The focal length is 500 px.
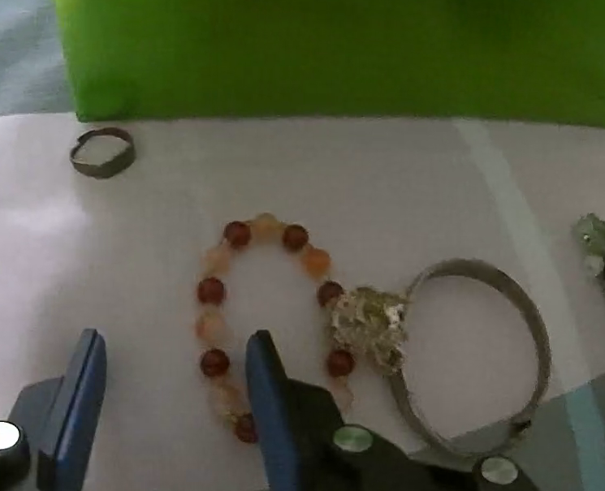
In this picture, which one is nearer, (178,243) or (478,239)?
(178,243)

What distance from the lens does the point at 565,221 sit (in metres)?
0.187

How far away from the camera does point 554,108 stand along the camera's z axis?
0.203m

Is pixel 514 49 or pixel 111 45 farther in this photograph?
pixel 514 49

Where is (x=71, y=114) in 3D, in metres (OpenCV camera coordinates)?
(-0.079, -0.046, 0.157)

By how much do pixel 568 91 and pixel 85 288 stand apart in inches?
8.25

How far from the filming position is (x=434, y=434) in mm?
133

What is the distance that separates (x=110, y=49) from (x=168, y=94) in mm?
27

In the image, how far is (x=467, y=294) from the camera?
0.158 metres

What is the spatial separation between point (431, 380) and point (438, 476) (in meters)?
0.063

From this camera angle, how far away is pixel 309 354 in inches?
5.38

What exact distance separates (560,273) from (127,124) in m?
0.168

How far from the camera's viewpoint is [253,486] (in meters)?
0.116

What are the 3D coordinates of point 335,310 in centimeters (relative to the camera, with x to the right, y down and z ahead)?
(1.0, 1.8, 13.8)

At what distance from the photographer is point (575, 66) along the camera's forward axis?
7.09 inches

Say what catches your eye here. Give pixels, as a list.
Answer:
- red bead bracelet [258, 320]

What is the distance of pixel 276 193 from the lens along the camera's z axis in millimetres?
160

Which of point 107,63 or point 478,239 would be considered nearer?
point 107,63
